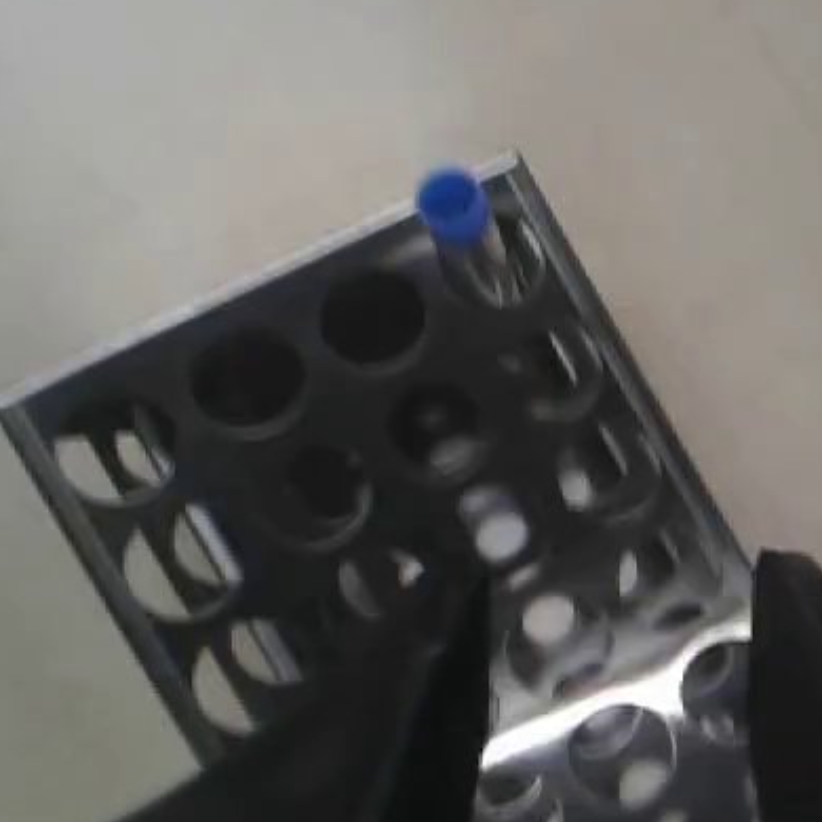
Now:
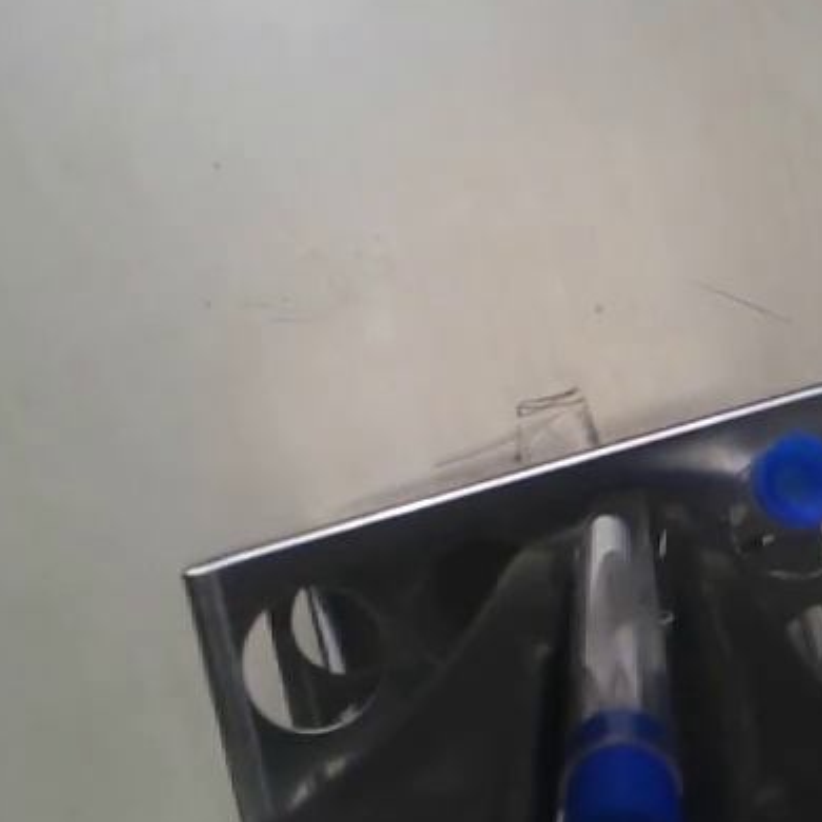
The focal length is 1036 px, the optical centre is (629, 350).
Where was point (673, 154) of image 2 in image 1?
[399, 25]
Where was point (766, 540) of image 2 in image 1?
[479, 295]
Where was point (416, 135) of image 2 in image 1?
[160, 49]
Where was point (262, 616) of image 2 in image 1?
[79, 436]
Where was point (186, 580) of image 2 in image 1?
out of view
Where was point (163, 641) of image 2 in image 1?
[34, 529]
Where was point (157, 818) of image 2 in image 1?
[64, 675]
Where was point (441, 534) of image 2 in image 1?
[206, 339]
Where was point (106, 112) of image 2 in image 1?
out of view
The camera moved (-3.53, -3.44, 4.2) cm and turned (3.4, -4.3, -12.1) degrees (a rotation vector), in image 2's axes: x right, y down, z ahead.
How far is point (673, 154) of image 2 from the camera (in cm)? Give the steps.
Match in image 1: (399, 25)
Lens distortion: small
Corrected for the turn = (399, 25) rotated by (-3.4, 4.3, 12.1) degrees = (547, 63)
Shift in x = 547 − 673 = -126 px
Pixels from centre = 547 − 629 = -82 px
Depth = (focal length × move right − pixels from centre × move ahead) / shift = (1036 × (-3.53) − (-82) × 4.2) / (-126) = (-3657.08 − (-344.4)) / (-126) = -3312.68 / (-126) = 26.3 cm
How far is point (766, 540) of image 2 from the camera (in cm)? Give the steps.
Match in image 1: (479, 295)
Lens distortion: small
Corrected for the turn = (479, 295) rotated by (-3.4, 4.3, 12.1) degrees = (566, 335)
Shift in y = 335 − 540 = -205 px
Pixels from centre = 335 − 350 = -15 px
Depth = (focal length × move down − pixels from centre × move ahead) / shift = (1036 × (-3.44) − (-15) × 4.2) / (-205) = (-3563.84 − (-63)) / (-205) = -3500.84 / (-205) = 17.1 cm
